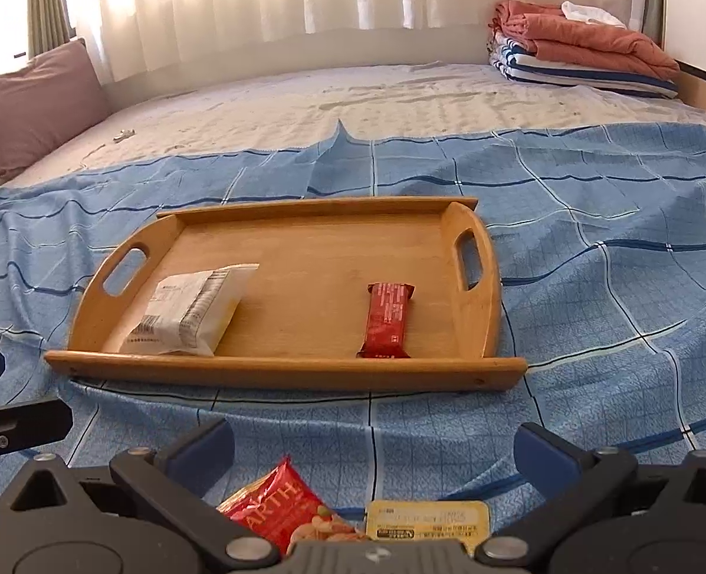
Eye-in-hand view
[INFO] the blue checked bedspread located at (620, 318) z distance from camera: 307 mm
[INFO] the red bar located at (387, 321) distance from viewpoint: 307 mm
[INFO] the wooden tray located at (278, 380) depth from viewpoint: 279 mm
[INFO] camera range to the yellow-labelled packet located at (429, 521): 203 mm
